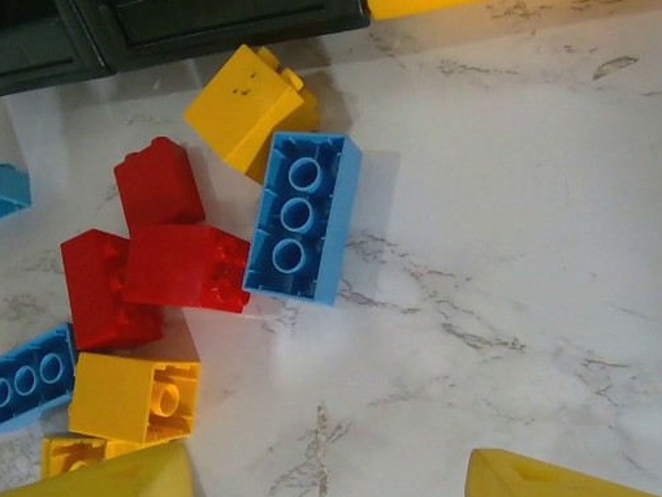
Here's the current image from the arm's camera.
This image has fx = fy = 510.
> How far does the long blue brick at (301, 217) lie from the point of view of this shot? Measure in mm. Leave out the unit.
201
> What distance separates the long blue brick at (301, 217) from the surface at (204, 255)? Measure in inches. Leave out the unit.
1.6
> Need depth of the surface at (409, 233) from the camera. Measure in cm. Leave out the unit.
20.1
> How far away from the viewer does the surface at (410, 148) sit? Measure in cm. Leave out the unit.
20.8
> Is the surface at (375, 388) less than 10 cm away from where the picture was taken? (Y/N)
N.
